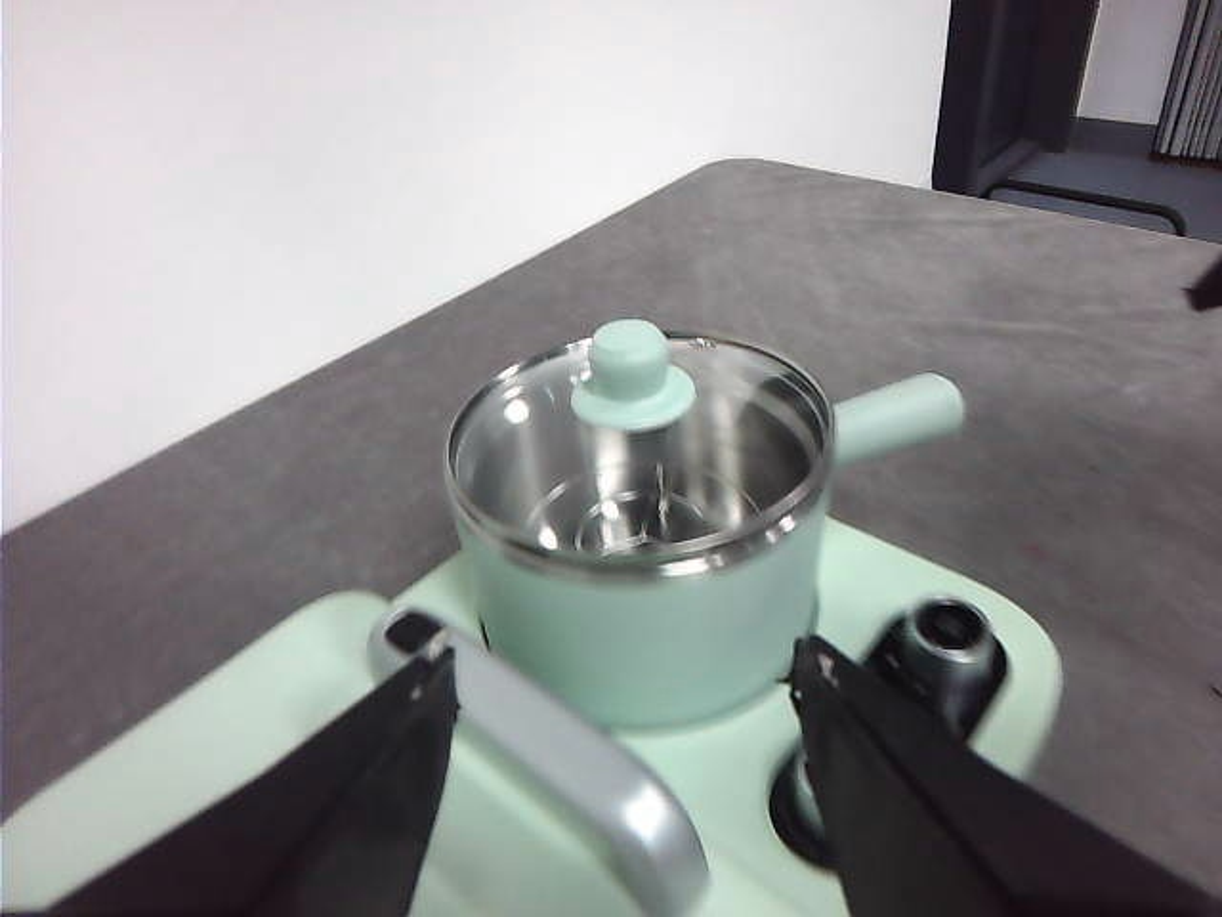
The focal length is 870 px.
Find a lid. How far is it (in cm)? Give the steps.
Pixel: (638, 449)
Opposite edges: (447, 447), (827, 447)
Size in the image = 827 − 447 = 380 px
Physical size ≈ 15.4 cm
Depth = focal length × physical size ÷ size in the image = 870 × 15.4 ÷ 380 = 35.3 cm
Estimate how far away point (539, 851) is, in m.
0.275
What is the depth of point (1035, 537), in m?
0.493
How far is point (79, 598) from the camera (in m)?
0.513
